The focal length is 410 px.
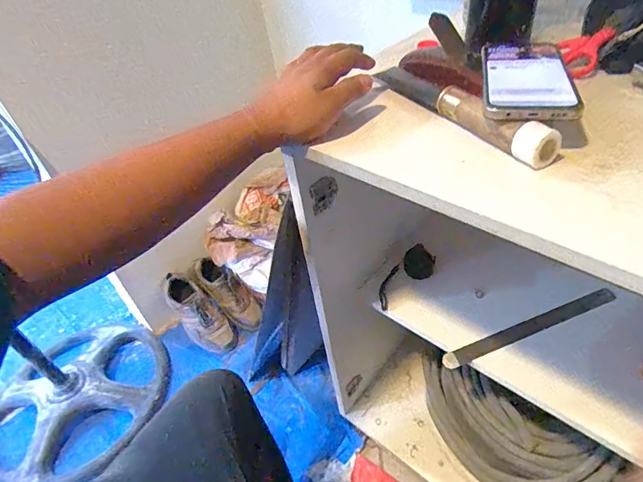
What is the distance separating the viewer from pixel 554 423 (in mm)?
761

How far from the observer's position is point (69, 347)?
1.43m

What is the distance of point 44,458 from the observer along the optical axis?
1.15 m

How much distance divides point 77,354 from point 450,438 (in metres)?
1.11

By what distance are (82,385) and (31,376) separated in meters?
0.27

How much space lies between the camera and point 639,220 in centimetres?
28.1

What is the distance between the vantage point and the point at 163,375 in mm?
1312

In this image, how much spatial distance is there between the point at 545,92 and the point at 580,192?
9.9cm

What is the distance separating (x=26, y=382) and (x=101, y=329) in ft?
0.76

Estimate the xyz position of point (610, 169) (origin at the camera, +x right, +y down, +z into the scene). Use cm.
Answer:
(24.4, -6.0, 32.5)

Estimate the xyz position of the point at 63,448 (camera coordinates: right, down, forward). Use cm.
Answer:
(-66.7, 53.8, 116.0)

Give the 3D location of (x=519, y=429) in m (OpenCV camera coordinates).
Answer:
(0.391, 0.370, 0.791)

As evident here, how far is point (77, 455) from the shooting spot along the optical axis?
1.16 m

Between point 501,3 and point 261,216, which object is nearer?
point 501,3

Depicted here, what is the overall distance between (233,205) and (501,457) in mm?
1004

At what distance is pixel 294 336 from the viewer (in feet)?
4.22

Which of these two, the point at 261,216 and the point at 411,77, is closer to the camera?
the point at 411,77

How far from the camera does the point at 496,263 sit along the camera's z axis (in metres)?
0.75

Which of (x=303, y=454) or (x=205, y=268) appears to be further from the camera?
(x=205, y=268)

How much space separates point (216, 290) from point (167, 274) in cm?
15.4

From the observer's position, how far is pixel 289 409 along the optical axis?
114.9 cm

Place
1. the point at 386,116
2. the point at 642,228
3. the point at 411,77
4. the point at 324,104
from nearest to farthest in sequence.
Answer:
the point at 642,228
the point at 324,104
the point at 386,116
the point at 411,77

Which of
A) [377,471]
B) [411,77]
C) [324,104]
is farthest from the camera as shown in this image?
[377,471]
